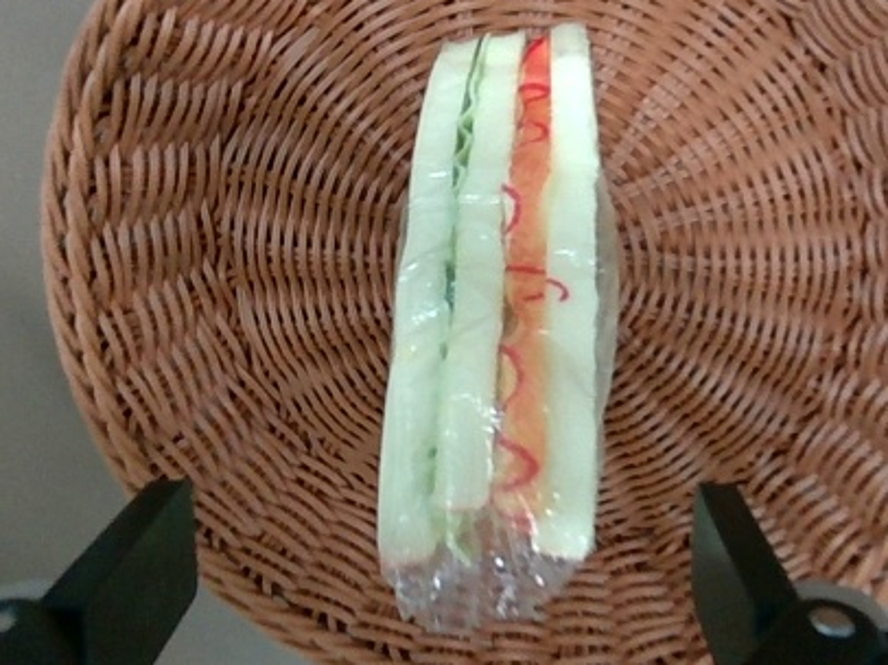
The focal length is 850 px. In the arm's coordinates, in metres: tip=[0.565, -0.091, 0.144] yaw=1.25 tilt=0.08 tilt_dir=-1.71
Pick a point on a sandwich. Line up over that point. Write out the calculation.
Sandwich: at (497, 377)
Where the gripper would land: (465, 445)
Offset right in the picture ≈ 0.006 m
Offset up in the picture ≈ 0.011 m
Picture right, in the arm's axes = (cos(yaw), sin(yaw)) = (cos(1.25), sin(1.25)) = (0.315, 0.949)
Picture up, in the arm's axes = (-sin(yaw), cos(yaw)) = (-0.949, 0.315)
Move = offset right × picture right + offset up × picture up = 0.006 × (0.315, 0.949) + 0.011 × (-0.949, 0.315) = (-0.009, 0.009) m
Target = tip + move = (0.565, -0.091) + (-0.009, 0.009) = (0.556, -0.082) m
Length of the move = √((-0.009)² + 0.009²) = 0.013 m
Lined up before moving (within 0.02 m)? 0.013 < 0.02, so yes
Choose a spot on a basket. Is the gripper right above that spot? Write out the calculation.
Basket: at (202, 127)
Where the gripper would land: (465, 445)
Offset right in the picture ≈ -0.099 m
Offset up in the picture ≈ 0.063 m
Picture right, in the arm's axes = (cos(yaw), sin(yaw)) = (cos(1.25), sin(1.25)) = (0.315, 0.949)
Picture up, in the arm's axes = (-sin(yaw), cos(yaw)) = (-0.949, 0.315)
Move = offset right × picture right + offset up × picture up = -0.099 × (0.315, 0.949) + 0.063 × (-0.949, 0.315) = (-0.091, -0.074) m
Target = tip + move = (0.565, -0.091) + (-0.091, -0.074) = (0.474, -0.165) m
Length of the move = √((-0.091)² + (-0.074)²) = 0.117 m
Lined up (within 0.02 m)? 0.117 ≥ 0.02, so no
